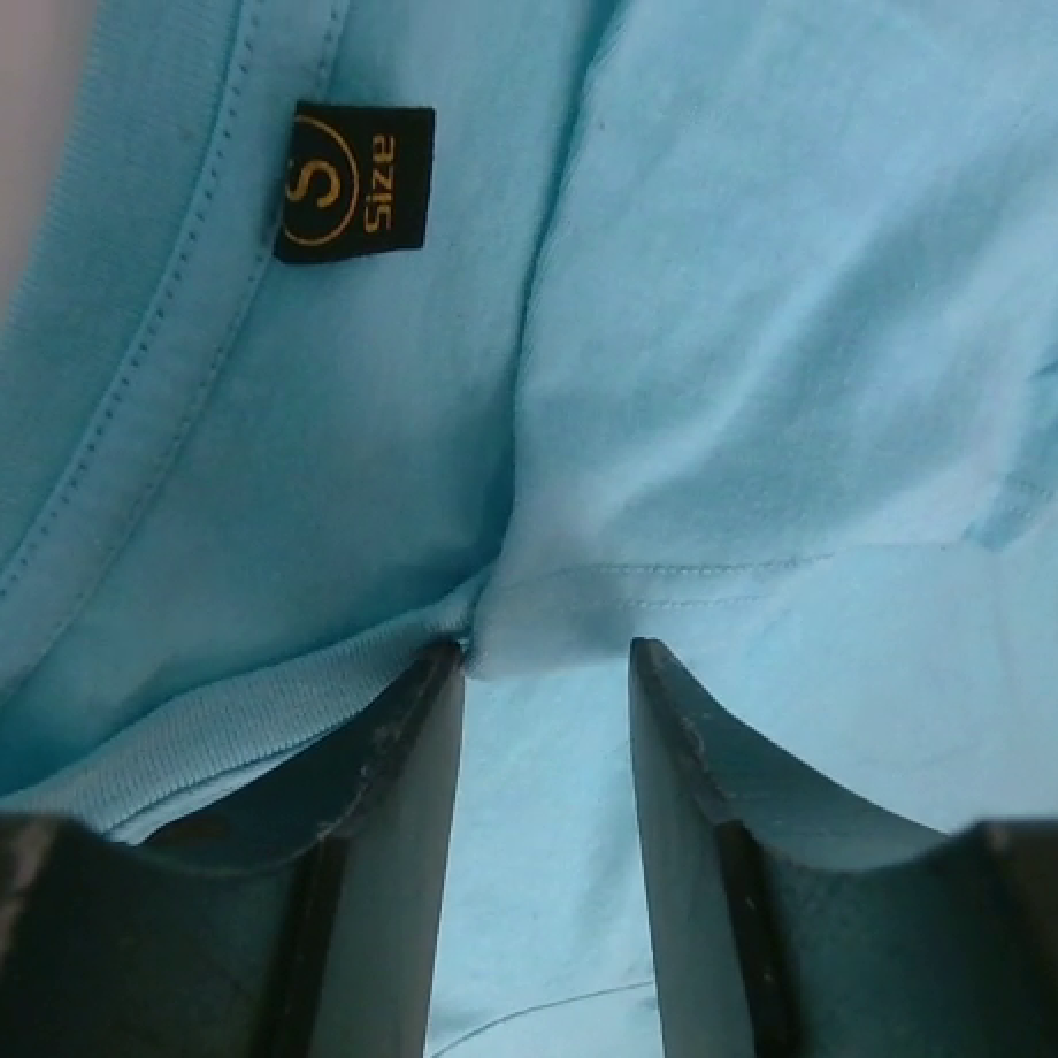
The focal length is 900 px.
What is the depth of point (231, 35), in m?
0.087
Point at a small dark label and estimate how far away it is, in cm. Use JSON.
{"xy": [355, 189], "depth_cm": 9.3}
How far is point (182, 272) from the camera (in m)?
0.095
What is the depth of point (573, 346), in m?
0.129
